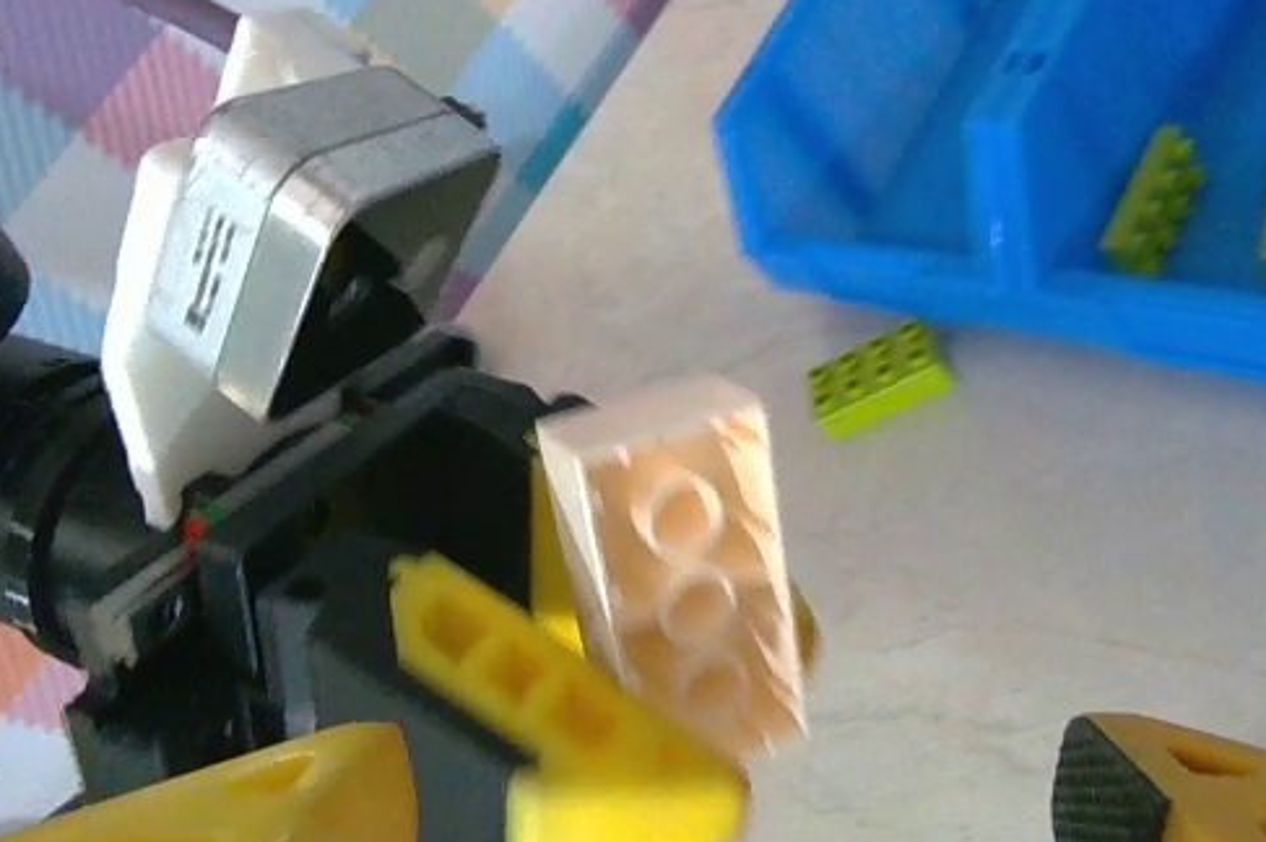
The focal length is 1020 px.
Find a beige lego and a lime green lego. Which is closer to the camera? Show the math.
Beige lego: pixel (664, 479), depth ≈ 15.4 cm
Lime green lego: pixel (895, 372), depth ≈ 45.8 cm
Depths: 15.4 < 45.8
Closer: beige lego
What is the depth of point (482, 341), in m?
0.716
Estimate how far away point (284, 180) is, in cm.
12.9
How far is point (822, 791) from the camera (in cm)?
39.7
